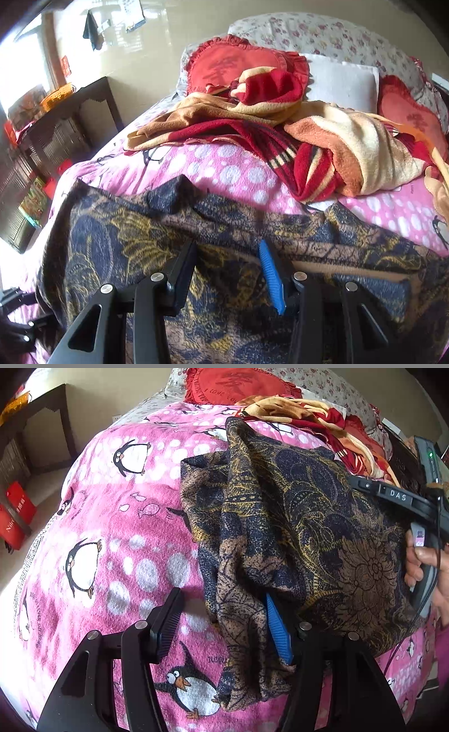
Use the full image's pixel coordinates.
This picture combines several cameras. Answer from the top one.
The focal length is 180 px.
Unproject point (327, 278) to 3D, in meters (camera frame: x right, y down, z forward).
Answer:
(0.062, 0.057, 0.081)

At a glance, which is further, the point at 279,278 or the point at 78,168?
the point at 78,168

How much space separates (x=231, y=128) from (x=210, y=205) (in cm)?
9.3

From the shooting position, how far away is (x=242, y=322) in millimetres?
75

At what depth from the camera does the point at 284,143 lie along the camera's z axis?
0.167 metres

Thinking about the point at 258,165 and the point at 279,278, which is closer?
the point at 279,278

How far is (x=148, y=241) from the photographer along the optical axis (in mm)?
113

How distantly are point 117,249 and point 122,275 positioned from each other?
0.022 m

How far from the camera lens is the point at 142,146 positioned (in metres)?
0.210

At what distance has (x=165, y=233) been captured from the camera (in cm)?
11.6

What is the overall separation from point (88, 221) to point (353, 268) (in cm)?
22.6

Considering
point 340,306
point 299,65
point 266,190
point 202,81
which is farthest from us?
point 202,81

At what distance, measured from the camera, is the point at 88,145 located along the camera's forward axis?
67.57 inches

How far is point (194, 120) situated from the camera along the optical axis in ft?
0.627

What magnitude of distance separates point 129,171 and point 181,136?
84 mm

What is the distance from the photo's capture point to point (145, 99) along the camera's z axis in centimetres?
120.6

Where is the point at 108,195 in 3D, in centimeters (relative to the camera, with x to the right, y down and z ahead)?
(-12.8, 1.2, 16.5)

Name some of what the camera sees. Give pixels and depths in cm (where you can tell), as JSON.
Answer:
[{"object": "white pillow", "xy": [341, 79], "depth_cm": 37.4}, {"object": "dark wooden table", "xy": [70, 111]}]
